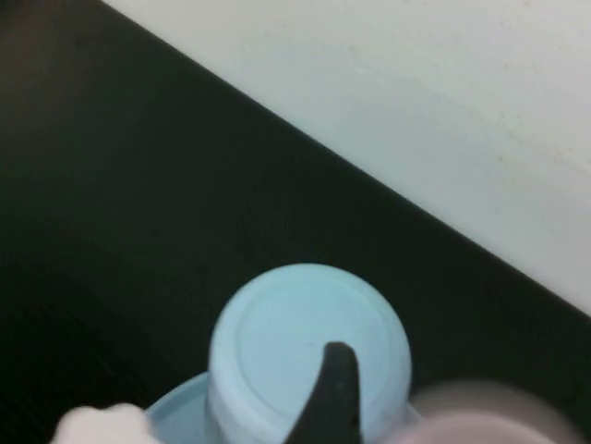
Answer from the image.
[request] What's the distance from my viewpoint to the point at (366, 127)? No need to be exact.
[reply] about 35 centimetres
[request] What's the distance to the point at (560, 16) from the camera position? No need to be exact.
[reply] about 23 centimetres
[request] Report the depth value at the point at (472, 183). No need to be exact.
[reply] about 32 centimetres
